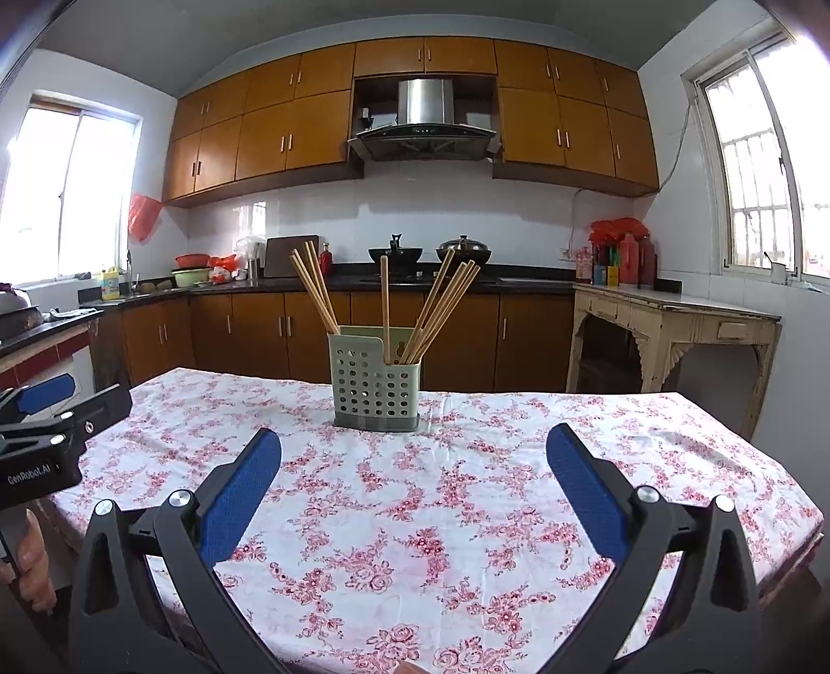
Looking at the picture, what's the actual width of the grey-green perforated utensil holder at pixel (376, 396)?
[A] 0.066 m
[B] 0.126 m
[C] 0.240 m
[B] 0.126 m
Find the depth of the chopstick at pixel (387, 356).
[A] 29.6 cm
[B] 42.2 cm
[B] 42.2 cm
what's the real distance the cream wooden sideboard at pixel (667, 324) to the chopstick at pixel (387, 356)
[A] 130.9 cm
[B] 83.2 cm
[B] 83.2 cm
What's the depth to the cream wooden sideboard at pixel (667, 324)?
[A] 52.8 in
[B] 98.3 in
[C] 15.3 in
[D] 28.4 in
[D] 28.4 in
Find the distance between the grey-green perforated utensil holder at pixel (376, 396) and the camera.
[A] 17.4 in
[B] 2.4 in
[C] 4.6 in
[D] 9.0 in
[A] 17.4 in
